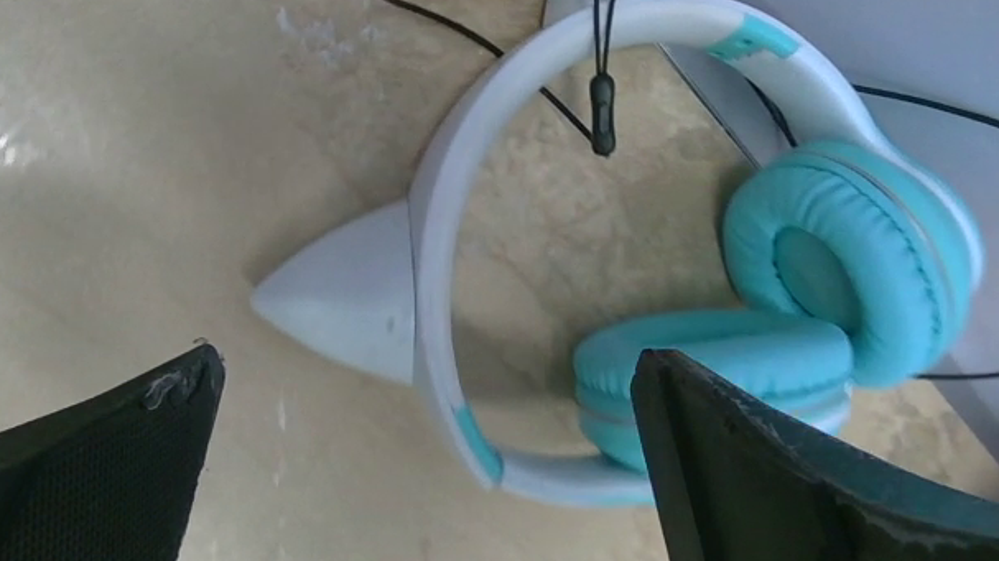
Which direction, left or right, is a sideways-moving arm going if it passes over the white plastic headband before the white pointed ear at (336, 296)?
left
Does moving the white plastic headband a short way to the left in the image take it farther from the white pointed ear?
no
